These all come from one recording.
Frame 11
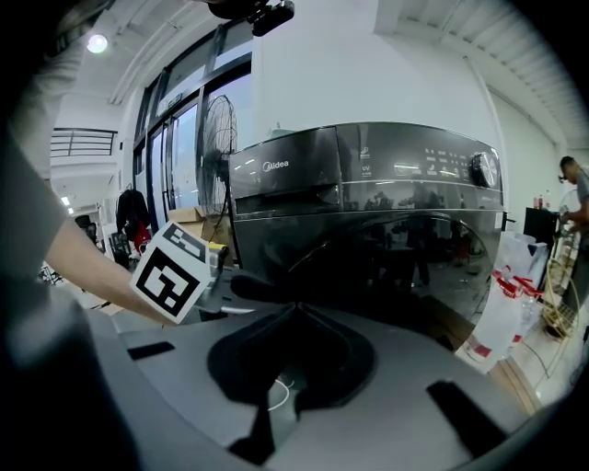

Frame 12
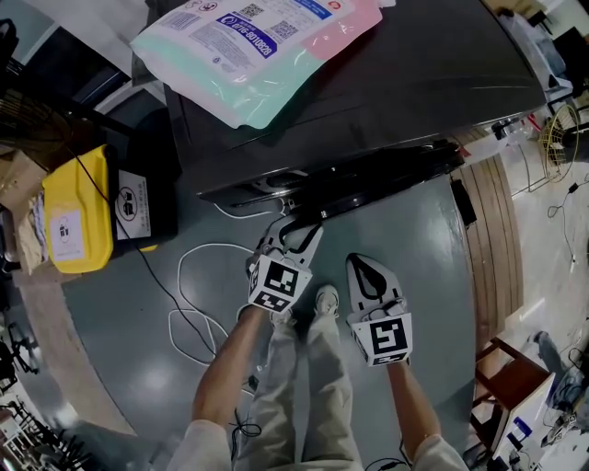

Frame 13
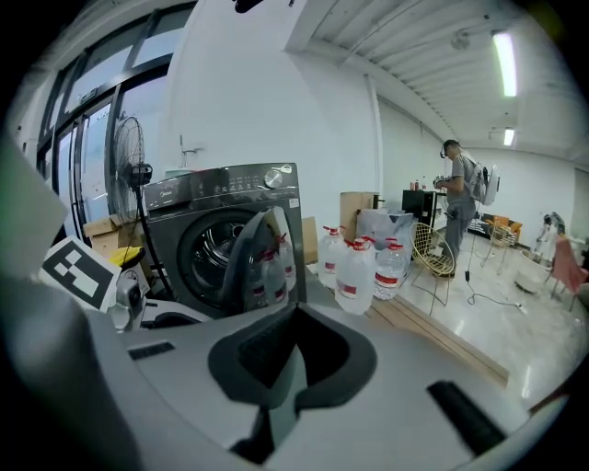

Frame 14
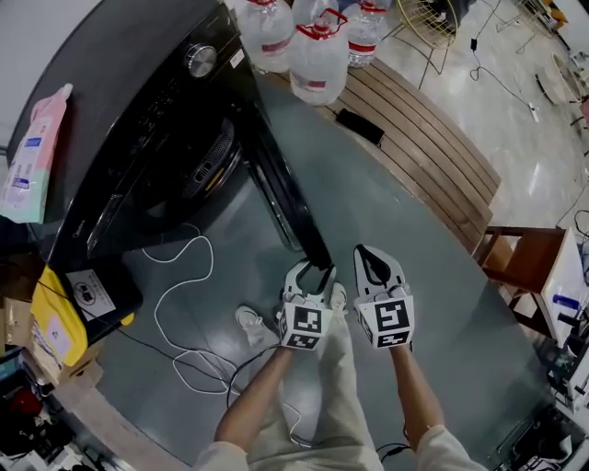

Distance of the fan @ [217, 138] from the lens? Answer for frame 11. That's 83 centimetres.
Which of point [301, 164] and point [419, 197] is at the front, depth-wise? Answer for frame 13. Point [301, 164] is the nearer one.
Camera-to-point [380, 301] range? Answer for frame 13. It's 107 centimetres away.
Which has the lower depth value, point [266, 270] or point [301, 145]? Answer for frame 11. Going with point [301, 145].
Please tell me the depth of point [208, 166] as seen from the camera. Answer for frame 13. Its depth is about 99 centimetres.
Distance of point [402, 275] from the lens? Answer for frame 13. About 104 centimetres from the camera.
